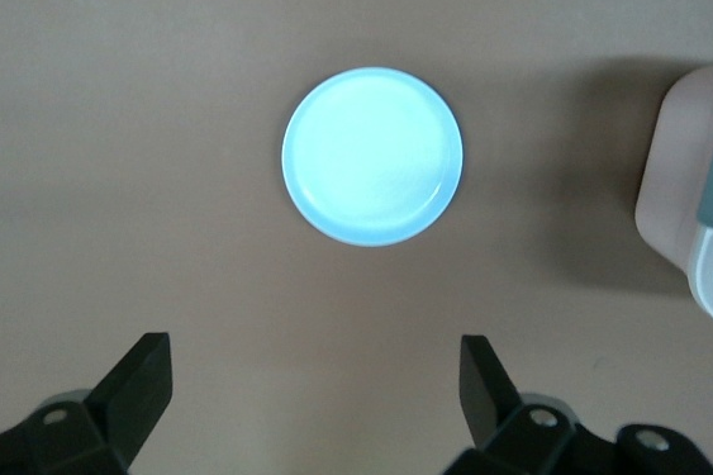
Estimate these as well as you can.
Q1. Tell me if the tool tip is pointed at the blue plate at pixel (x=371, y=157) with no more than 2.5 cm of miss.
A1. no

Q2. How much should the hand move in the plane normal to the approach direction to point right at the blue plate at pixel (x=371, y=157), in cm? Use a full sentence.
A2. In the gripper frame, pointing the fingers straight at the blue plate at pixel (x=371, y=157) calls for a shift of 3.7 cm to the right and 5.1 cm up.

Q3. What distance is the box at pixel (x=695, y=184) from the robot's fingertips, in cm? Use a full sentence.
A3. The box at pixel (x=695, y=184) sits 40.2 cm from the gripper's fingertips.

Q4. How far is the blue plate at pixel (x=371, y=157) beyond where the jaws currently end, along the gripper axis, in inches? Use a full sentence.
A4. Measured along the approach axis, the fingertips are short of the blue plate at pixel (x=371, y=157) by 14.2 in.

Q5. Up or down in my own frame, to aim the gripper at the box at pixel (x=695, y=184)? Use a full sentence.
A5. In the end effector's frame, the vertical direction toward the box at pixel (x=695, y=184) is up.

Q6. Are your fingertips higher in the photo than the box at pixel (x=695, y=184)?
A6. No.

